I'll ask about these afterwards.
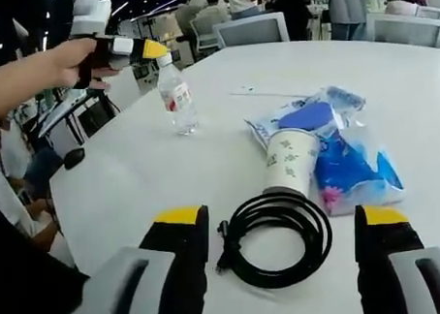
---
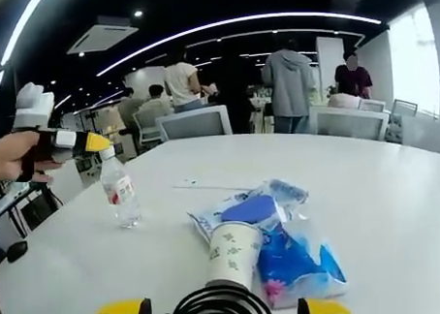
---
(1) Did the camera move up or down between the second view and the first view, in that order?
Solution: down
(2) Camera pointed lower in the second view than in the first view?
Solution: no
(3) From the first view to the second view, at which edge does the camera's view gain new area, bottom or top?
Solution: top
